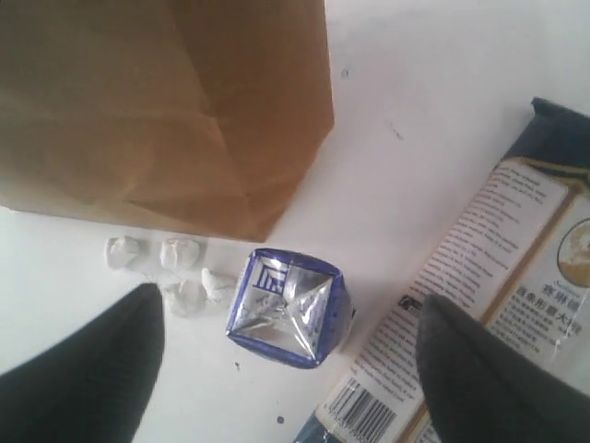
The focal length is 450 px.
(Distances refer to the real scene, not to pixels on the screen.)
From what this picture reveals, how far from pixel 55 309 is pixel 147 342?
276 millimetres

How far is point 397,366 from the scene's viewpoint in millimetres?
252

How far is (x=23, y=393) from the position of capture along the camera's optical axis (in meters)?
0.068

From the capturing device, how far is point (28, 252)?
1.187ft

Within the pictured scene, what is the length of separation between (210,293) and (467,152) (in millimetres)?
202

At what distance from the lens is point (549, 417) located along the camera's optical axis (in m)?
0.068

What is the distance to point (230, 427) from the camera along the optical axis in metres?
0.283

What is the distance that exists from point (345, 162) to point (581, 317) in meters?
0.169

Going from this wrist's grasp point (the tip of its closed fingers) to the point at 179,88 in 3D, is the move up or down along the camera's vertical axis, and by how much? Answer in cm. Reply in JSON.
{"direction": "up", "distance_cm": 7.4}

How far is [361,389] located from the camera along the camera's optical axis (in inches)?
9.92

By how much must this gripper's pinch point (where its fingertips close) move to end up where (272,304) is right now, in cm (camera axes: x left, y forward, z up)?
(0.9, 8.0, -1.3)

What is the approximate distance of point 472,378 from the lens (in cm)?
9.0

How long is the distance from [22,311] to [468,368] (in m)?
0.350

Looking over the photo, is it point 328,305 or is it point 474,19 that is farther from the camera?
point 474,19

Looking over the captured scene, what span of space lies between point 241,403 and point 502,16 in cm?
33.5

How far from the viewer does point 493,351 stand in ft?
0.295

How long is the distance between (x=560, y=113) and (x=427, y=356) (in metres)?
0.237

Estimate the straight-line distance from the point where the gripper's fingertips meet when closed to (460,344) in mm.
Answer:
43

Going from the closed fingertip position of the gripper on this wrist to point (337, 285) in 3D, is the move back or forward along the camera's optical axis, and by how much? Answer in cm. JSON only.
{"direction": "forward", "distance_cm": 8.0}

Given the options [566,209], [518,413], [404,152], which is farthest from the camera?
[404,152]

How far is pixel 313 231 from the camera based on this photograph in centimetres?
31.5

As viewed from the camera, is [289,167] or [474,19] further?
[474,19]

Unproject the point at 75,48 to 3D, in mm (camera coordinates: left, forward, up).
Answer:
(72, 151, 50)

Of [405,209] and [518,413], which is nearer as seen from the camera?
[518,413]

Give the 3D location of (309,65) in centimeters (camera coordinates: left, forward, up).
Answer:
(-0.8, 24.3, 7.3)

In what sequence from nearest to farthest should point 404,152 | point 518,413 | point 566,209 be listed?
point 518,413 < point 566,209 < point 404,152

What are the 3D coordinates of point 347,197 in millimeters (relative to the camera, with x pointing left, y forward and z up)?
(-38, 320, 2)
